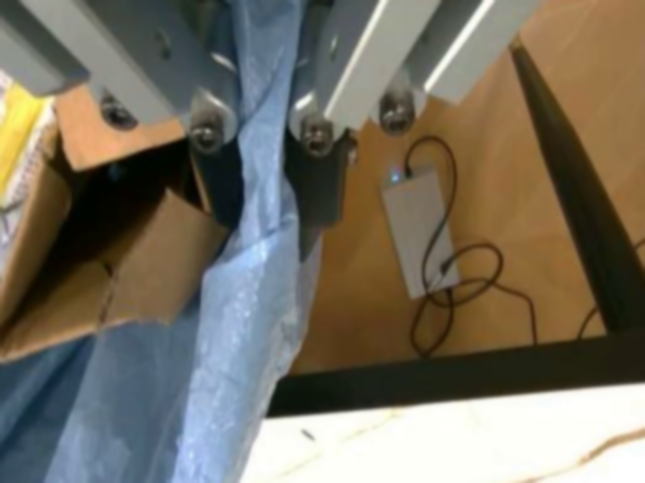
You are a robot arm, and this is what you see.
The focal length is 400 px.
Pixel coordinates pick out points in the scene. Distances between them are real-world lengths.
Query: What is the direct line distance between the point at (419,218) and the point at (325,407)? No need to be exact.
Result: 0.77 m
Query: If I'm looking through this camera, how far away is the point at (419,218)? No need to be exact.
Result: 0.97 m
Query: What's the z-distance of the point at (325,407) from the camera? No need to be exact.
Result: 0.25 m
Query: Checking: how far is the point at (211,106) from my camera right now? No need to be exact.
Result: 0.09 m
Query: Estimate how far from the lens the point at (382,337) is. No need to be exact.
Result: 1.18 m
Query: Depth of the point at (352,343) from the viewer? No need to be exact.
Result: 1.20 m
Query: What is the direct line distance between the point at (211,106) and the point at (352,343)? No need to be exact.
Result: 1.14 m
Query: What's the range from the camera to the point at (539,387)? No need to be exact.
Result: 0.22 m
